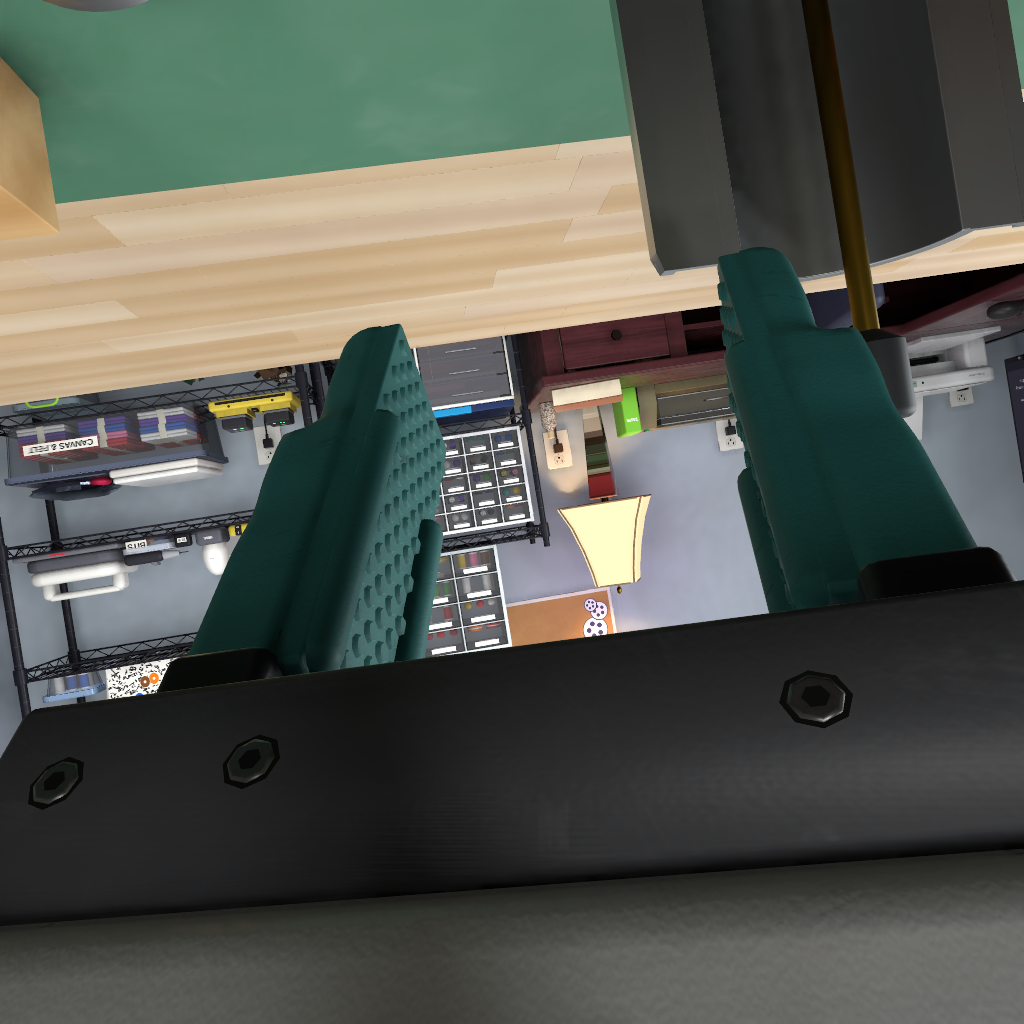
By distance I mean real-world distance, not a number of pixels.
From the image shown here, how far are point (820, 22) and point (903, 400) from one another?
0.262 ft

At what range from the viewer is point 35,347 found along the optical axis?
603 mm

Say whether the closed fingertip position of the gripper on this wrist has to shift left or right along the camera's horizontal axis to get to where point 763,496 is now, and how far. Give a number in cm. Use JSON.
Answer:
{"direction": "right", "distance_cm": 1.8}

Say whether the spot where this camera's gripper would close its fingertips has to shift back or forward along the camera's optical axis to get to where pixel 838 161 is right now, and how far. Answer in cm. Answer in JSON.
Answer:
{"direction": "forward", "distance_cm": 2.6}

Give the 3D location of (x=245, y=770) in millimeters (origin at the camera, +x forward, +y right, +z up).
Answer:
(67, -21, -20)

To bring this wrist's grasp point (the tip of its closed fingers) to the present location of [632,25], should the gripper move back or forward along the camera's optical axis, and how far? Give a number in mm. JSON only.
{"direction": "forward", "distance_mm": 25}

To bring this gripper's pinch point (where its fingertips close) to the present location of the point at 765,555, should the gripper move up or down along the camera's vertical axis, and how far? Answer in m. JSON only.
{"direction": "down", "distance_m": 0.033}

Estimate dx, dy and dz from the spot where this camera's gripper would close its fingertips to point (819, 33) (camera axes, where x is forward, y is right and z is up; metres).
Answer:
(0.026, 0.053, 0.072)

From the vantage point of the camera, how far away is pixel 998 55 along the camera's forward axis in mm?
182

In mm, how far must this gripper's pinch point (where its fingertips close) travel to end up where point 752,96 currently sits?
99

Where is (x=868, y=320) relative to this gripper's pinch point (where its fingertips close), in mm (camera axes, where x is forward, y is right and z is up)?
(26, 63, 13)

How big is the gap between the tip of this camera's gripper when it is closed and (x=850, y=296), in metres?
0.07

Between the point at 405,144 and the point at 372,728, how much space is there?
0.34m

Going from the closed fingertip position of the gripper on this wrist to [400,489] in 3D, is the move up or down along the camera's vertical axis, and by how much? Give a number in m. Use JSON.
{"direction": "down", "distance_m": 0.023}

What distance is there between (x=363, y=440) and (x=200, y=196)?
1.088 feet

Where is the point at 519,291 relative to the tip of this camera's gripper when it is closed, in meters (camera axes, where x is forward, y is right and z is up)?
(0.510, -0.004, 0.144)

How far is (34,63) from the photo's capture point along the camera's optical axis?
26.1cm

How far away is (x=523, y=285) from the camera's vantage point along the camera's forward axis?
645 millimetres

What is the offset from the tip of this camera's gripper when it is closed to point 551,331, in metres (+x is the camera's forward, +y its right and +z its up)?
(2.188, 0.098, 0.466)

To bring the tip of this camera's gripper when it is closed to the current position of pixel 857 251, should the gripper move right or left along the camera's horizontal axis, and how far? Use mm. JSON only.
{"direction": "right", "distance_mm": 61}
